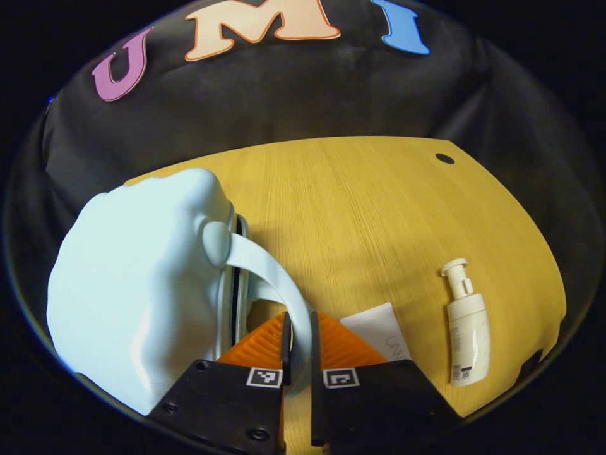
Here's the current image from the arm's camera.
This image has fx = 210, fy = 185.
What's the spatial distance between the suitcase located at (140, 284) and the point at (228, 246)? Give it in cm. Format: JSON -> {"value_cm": 6.7}
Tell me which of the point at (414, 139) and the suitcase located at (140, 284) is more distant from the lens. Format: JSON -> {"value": "point at (414, 139)"}
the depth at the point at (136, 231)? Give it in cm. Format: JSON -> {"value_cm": 10.2}
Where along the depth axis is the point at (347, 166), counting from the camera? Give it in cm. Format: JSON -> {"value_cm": 37.7}
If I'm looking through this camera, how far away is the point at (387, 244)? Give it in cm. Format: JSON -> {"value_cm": 24.6}
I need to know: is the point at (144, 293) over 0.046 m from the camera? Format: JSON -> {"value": true}
